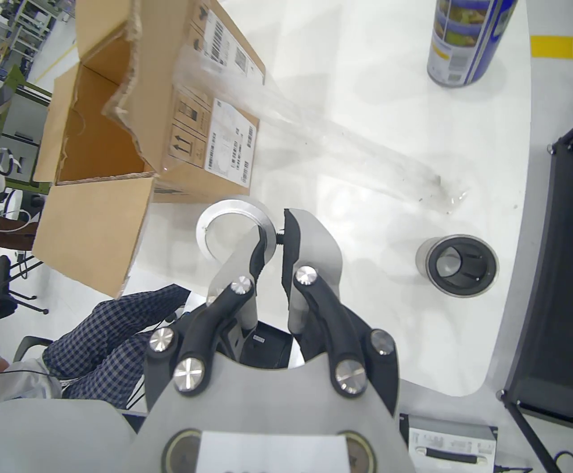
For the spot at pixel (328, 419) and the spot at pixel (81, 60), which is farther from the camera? the spot at pixel (81, 60)
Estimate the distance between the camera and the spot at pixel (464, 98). 0.217 m
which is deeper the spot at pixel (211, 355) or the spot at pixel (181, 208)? the spot at pixel (181, 208)
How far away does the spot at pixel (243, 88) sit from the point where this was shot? 0.303 m
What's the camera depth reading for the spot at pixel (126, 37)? 0.287 m
